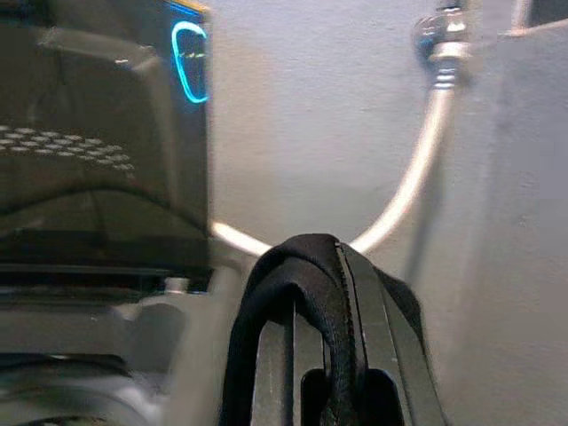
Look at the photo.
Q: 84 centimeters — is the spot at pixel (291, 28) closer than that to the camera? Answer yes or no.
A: yes
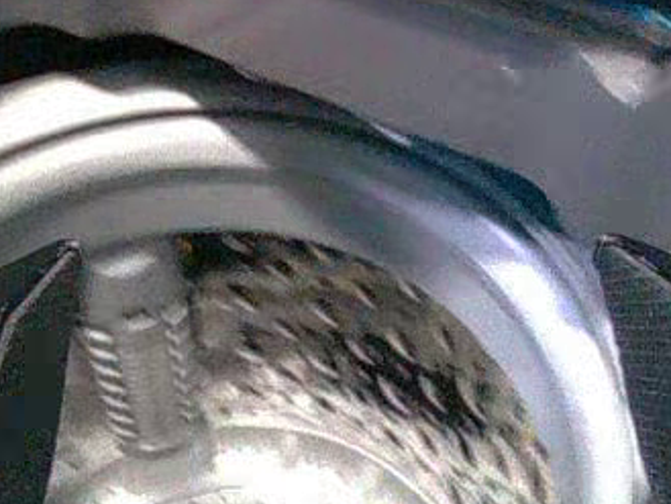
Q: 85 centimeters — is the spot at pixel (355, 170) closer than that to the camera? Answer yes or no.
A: yes
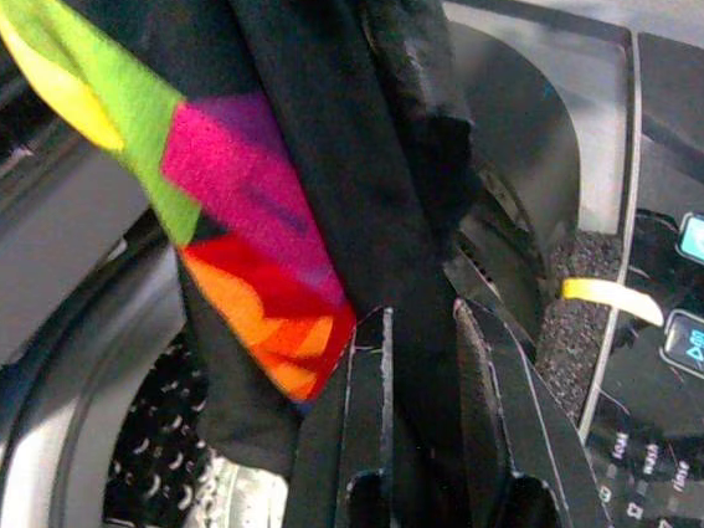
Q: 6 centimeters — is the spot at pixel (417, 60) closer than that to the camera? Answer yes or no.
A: no
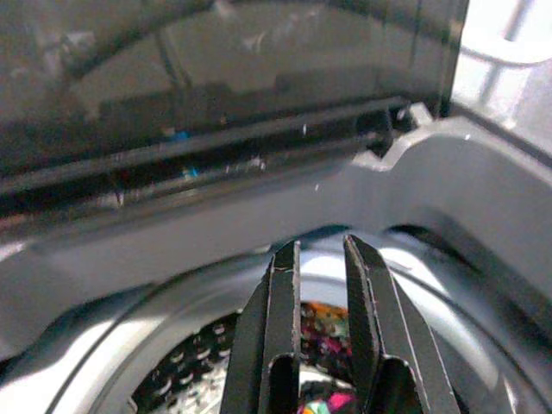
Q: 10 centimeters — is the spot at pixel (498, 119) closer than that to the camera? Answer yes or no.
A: no
